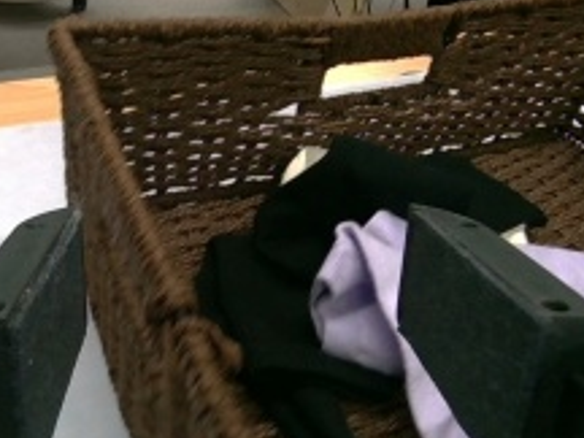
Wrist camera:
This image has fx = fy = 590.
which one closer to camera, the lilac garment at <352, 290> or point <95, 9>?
The lilac garment at <352, 290>.
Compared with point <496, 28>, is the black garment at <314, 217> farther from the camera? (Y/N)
N.
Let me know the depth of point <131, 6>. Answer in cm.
192.8 cm.
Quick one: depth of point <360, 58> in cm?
34.9 cm.
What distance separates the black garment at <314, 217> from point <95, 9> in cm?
183.4 cm.
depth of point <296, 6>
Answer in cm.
202.5 cm.
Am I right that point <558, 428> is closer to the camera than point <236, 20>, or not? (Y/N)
Y.
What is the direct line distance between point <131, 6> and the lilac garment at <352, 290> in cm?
190.9 cm.
